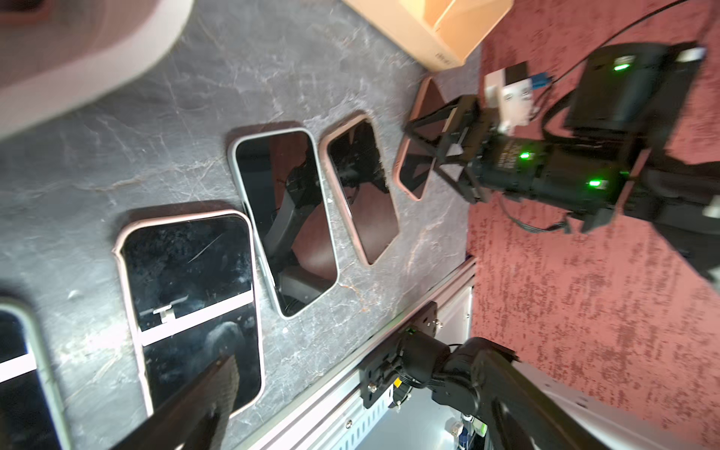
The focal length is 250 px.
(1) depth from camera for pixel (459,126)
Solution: roughly 26.2 cm
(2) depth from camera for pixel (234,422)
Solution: roughly 21.6 cm
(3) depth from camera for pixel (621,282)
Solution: roughly 44.2 cm
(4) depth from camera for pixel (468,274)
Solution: roughly 58.6 cm
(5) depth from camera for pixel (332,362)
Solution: roughly 29.4 cm
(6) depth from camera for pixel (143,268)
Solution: roughly 14.9 cm
